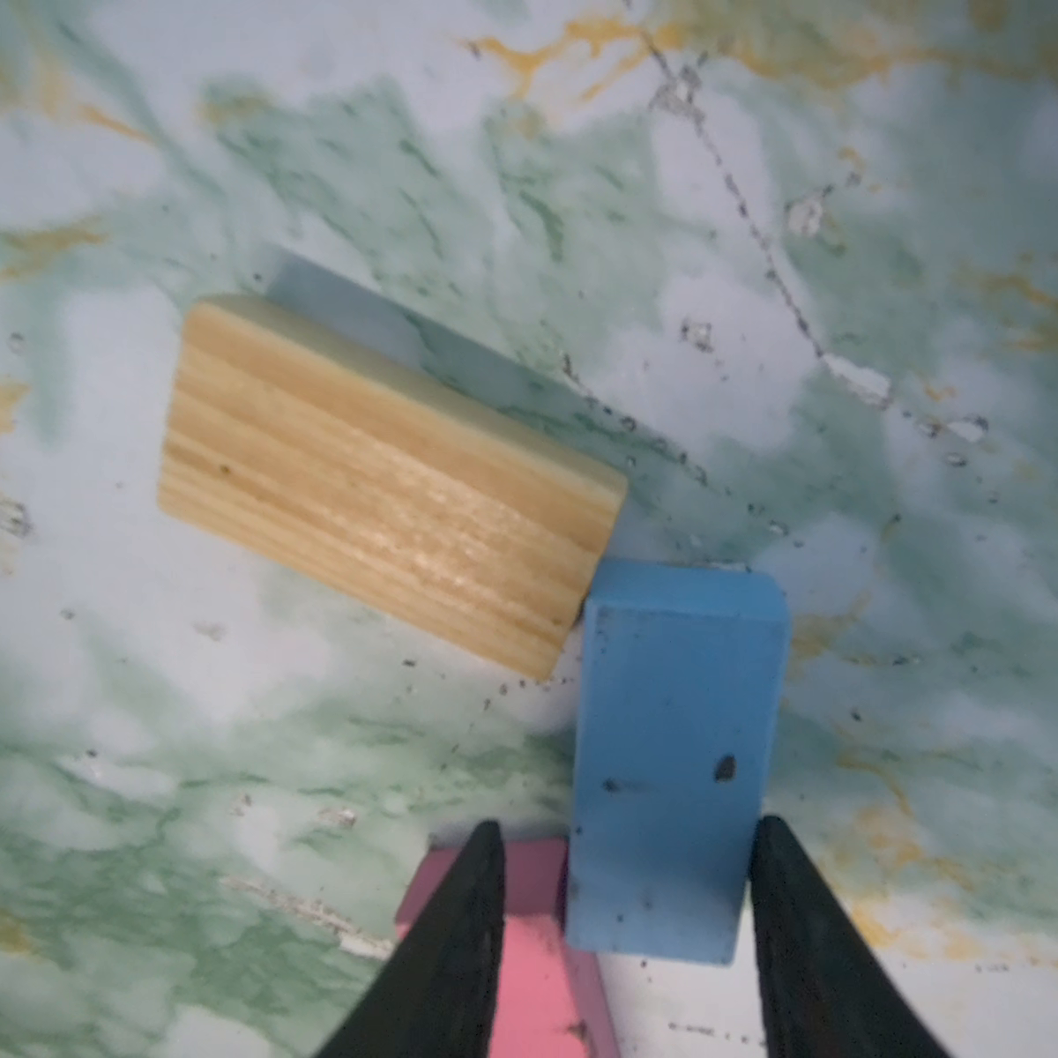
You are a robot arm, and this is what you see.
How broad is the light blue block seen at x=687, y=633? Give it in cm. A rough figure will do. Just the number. 3
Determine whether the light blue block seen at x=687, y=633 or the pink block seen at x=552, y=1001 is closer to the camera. light blue block
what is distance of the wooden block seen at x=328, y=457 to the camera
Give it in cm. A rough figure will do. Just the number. 8
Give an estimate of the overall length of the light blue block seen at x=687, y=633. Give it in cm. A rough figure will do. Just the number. 6
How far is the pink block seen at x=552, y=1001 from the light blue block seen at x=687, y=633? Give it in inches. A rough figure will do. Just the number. 3
